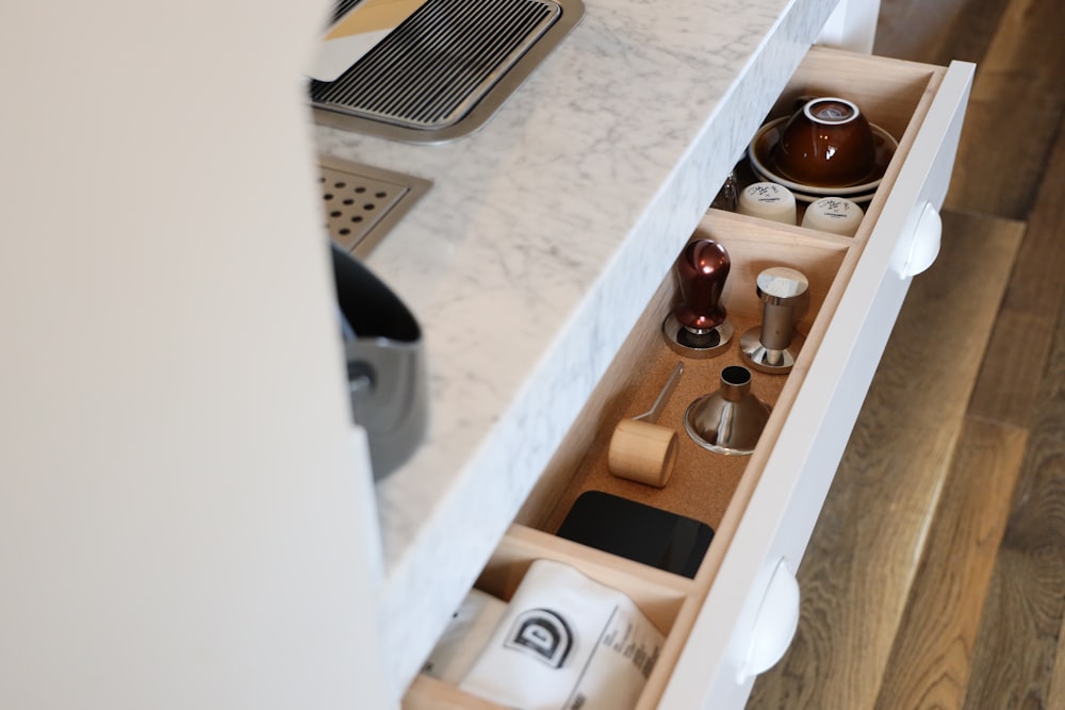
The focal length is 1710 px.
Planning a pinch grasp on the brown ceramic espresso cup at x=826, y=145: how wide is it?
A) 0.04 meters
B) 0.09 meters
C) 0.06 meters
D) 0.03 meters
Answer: B) 0.09 meters
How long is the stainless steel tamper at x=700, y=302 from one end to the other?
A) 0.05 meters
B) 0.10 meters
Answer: B) 0.10 meters
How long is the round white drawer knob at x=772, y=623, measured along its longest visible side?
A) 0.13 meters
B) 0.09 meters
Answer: B) 0.09 meters
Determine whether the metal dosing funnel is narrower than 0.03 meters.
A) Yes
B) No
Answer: B) No
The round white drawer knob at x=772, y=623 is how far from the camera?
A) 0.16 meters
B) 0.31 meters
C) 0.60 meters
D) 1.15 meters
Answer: D) 1.15 meters
